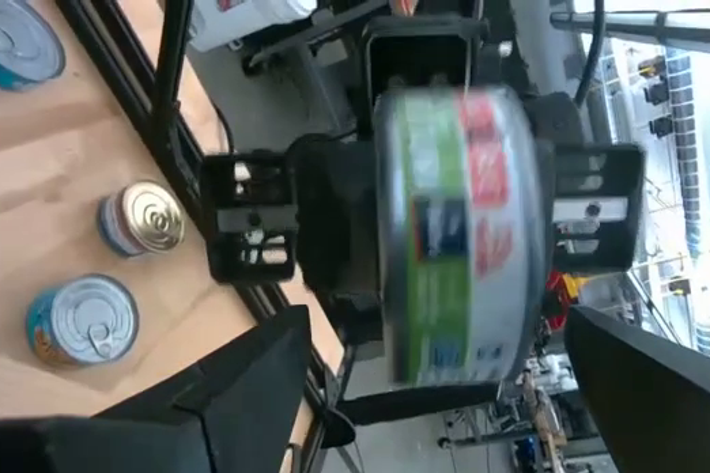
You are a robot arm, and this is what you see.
Query: How wide must the gripper open to fit around the silver-topped can near 140,222? Use m. Reply in plain English.
Result: 0.085 metres or so.
Query: At what distance from the camera does the silver-topped can near 140,222 appear? Use m. Reply in plain English.
Result: The depth is 0.466 metres.
Query: Judging from the image, how far is the tuna can near 83,314 from the silver-topped can near 140,222? Use m. Reply in plain English.
Result: ~0.116 metres
